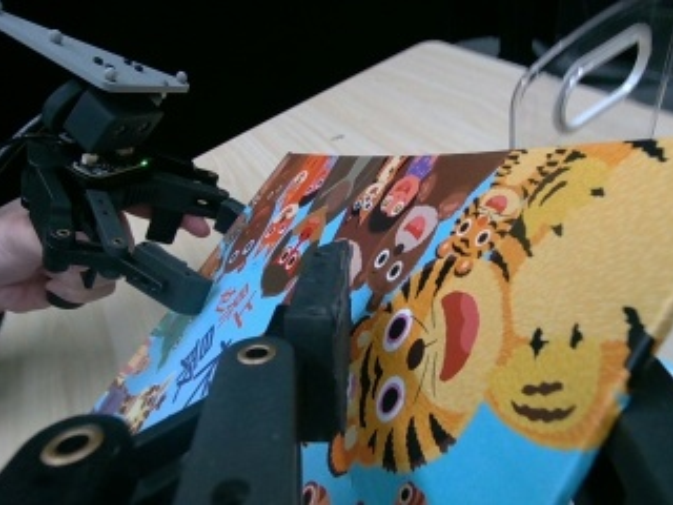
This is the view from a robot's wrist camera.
distance the surface at 562,426 and the surface at 34,409 -> approx. 0.382 m
So how much further back is the surface at 34,409 than the surface at 223,384, then? -> approx. 0.273 m
Would you say the surface at 173,160 is behind the surface at 663,407, depth-wise, from the camera's view? Yes or no? -> yes
Compute the norm of the vector from the surface at 173,160 to the surface at 663,407. -> approx. 0.299 m
Depth estimate for the surface at 562,426, please. -> approx. 0.059 m
How much is the distance from the surface at 650,314 to the surface at 223,384? -> approx. 0.059 m
